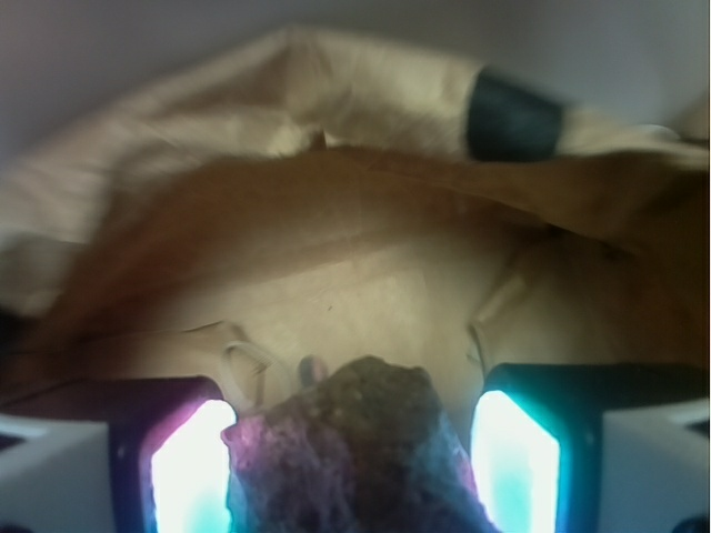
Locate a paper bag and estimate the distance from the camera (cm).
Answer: column 333, row 144, 8.9cm
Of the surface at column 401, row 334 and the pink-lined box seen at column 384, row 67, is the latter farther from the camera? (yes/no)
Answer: I can't see the pink-lined box here.
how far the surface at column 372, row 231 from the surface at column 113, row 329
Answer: 12.6cm.
